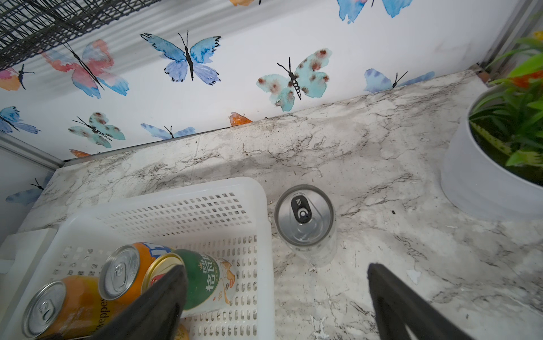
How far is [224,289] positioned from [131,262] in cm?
11.5

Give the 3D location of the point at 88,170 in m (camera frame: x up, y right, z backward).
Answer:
(-0.003, -0.524, -0.540)

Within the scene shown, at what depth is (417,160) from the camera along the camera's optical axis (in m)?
0.308

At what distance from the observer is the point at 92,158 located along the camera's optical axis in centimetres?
56.1

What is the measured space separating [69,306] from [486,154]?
47.5 centimetres

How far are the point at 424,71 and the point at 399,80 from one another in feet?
0.148

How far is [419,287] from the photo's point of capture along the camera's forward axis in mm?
234

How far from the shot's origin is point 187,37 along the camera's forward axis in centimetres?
33.7

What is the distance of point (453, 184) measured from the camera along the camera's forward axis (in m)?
0.239

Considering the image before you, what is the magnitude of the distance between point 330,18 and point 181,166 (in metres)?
0.406

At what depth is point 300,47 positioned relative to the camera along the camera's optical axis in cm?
34.3

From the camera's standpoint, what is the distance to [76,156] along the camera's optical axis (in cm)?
60.1

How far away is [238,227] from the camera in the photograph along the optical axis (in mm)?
321

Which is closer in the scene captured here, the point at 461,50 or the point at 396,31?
the point at 396,31

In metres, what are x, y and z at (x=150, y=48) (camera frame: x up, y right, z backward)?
(0.209, -0.228, -0.353)

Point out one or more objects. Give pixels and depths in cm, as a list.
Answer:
- slim silver can [305,221]: 16.7 cm

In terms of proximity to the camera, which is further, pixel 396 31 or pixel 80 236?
pixel 396 31

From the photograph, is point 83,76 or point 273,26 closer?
point 273,26
